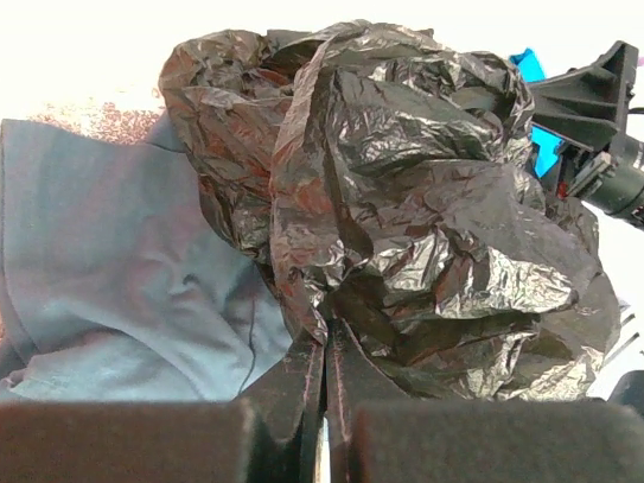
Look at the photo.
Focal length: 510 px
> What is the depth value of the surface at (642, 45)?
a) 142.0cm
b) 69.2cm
b)
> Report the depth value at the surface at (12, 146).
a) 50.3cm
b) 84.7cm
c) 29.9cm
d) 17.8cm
c)
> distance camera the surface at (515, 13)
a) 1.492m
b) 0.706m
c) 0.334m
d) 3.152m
b)
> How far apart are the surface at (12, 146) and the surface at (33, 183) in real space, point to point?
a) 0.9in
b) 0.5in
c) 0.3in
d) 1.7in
a)
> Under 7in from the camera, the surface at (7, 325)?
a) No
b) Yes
a)
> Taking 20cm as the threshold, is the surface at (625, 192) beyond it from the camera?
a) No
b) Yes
b)
